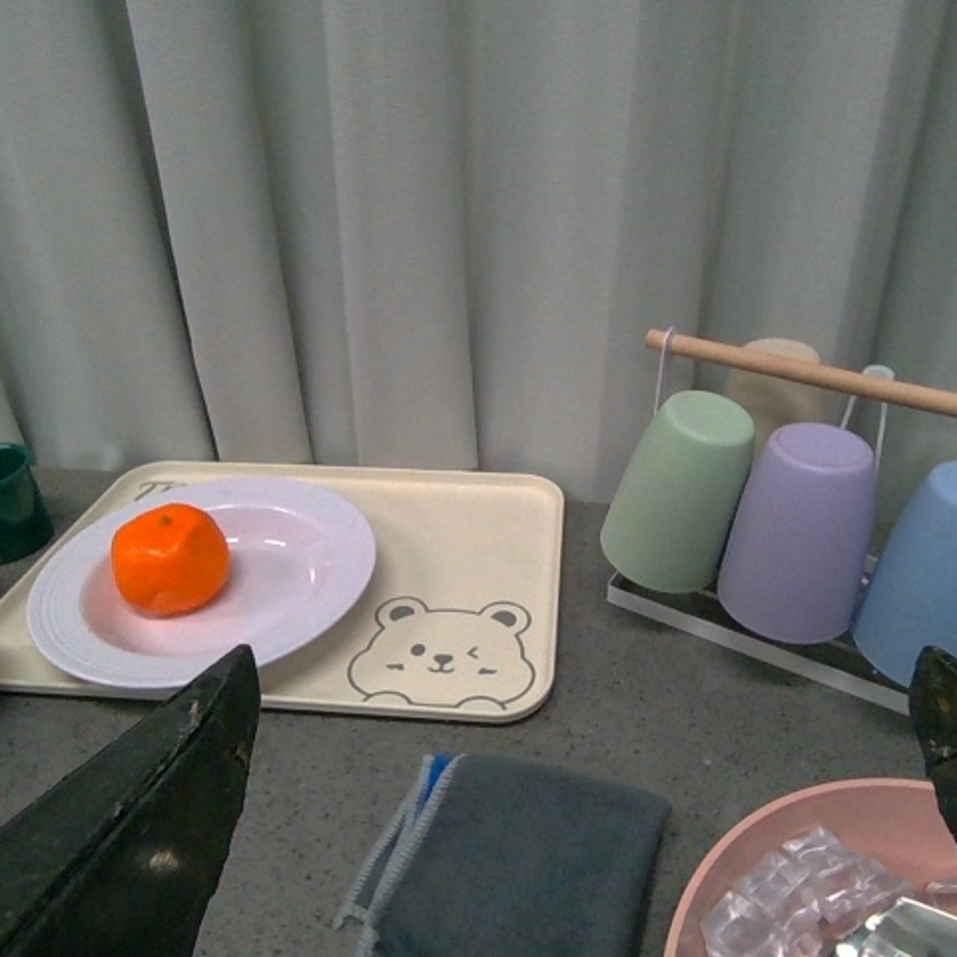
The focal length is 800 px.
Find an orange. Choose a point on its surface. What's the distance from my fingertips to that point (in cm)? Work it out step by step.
Where the fingertips would meet: pixel (565, 666), depth ≈ 10.0 cm
Orange: pixel (170, 561), depth ≈ 51.1 cm
Ahead = object depth - fingertip depth = 51.1 - 10.0 = 41.1 cm
Right of the fingertips ≈ -22.3 cm
Down from the fingertips ≈ 2.5 cm
Distance = √(ahead² + right² + down²) = √(41.1² + (-22.3)² + 2.5²) = 46.8 cm
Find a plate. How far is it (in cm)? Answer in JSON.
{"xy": [294, 581], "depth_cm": 57.6}
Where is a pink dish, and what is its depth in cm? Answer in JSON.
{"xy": [802, 890], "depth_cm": 29.2}
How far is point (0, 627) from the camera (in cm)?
53.6
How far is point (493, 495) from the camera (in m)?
0.686
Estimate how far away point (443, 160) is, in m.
0.542
